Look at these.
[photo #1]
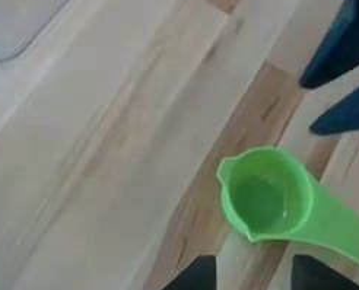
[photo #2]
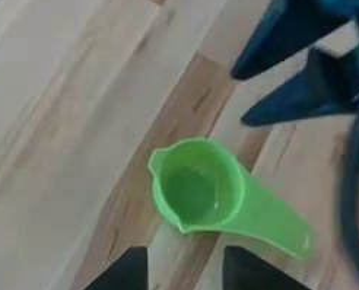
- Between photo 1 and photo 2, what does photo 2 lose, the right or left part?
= left
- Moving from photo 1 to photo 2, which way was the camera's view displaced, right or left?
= right
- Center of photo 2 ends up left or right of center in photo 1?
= right
